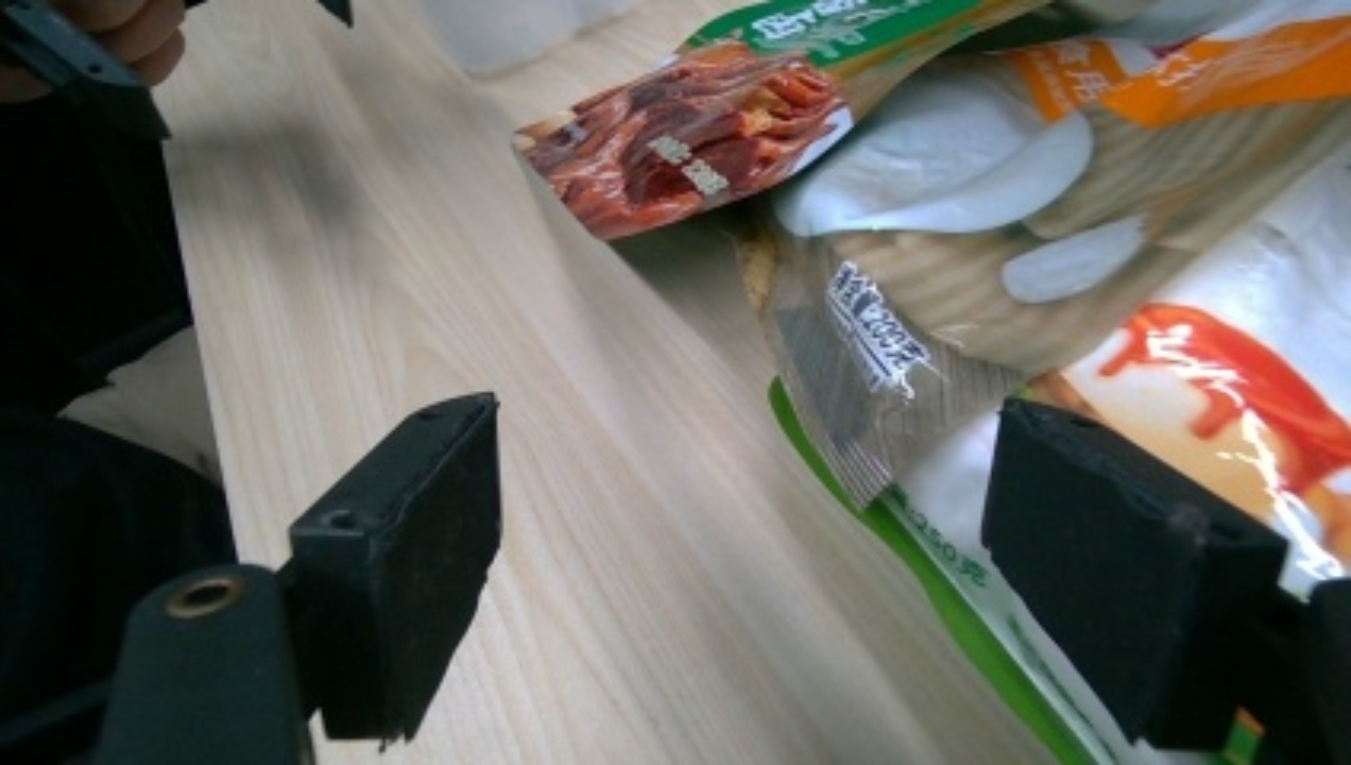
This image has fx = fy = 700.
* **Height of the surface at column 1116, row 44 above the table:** 1.9 centimetres
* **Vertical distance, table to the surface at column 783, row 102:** 3.1 centimetres
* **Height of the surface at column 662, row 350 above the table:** 0.0 centimetres
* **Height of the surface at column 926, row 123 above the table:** 3.3 centimetres
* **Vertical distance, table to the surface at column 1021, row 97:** 2.5 centimetres
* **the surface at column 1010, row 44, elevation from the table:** 2.4 centimetres
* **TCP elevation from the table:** 6.2 centimetres
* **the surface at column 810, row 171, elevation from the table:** 4.0 centimetres
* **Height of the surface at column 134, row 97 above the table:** 8.3 centimetres
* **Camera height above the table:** 15.6 centimetres
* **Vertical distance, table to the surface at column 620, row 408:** 0.0 centimetres
